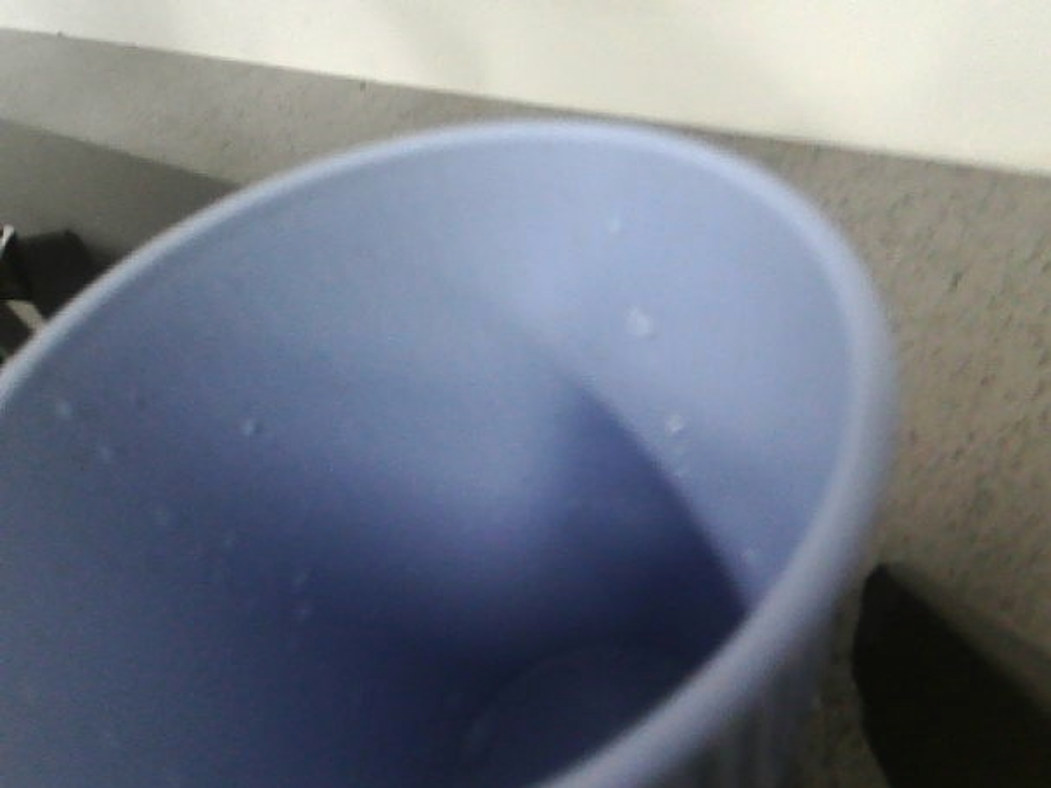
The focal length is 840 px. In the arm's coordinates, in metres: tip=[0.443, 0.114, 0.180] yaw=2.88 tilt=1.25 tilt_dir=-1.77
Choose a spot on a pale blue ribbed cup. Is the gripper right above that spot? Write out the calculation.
Pale blue ribbed cup: pixel (440, 485)
Spot straight below the gripper: (607, 751)
Error right in the picture: about -0.015 m
Error up in the picture: about 0.017 m
Picture right, in the arm's axes = (cos(yaw), sin(yaw)) = (cos(2.88), sin(2.88)) = (-0.966, 0.259)
Picture up, in the arm's axes = (-sin(yaw), cos(yaw)) = (-0.259, -0.966)
Move = error right * picture right + error up * picture up = -0.015 * (-0.966, 0.259) + 0.017 * (-0.259, -0.966) = (0.010, -0.020) m
Goal = tip + move = (0.443, 0.114) + (0.010, -0.020) = (0.453, 0.094) m
Distance to move = sqrt(0.010^2 + (-0.020)^2) = 0.022 m
Lined up (within 0.02 m)? 0.022 >= 0.02, so no
